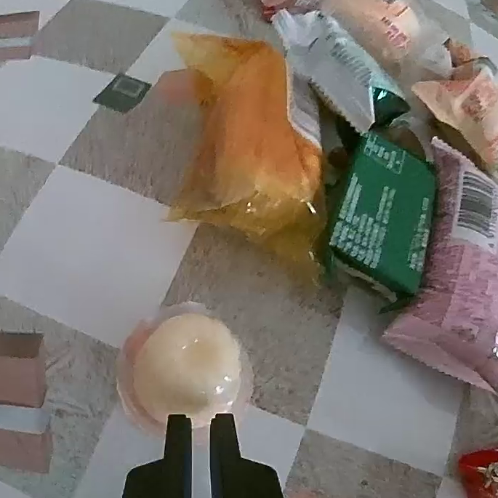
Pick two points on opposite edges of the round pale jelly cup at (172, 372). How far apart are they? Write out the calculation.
Physical size ≈ 4.6 cm
Opposite edges: (121, 398), (238, 341)
Size in the image = √((238 − 121)² + (398 − 341)²) = 130 px
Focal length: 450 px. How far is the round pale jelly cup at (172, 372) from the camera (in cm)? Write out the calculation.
Depth = focal length × physical size / size in the image = 450 × 4.6 / 130 = 15.9 cm
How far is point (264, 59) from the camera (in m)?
0.15
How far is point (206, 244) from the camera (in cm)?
17.5
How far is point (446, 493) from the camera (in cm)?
15.3
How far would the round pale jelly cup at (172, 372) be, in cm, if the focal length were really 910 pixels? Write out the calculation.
Depth = focal length × physical size / size in the image = 910 × 4.6 / 130 = 32.2 cm
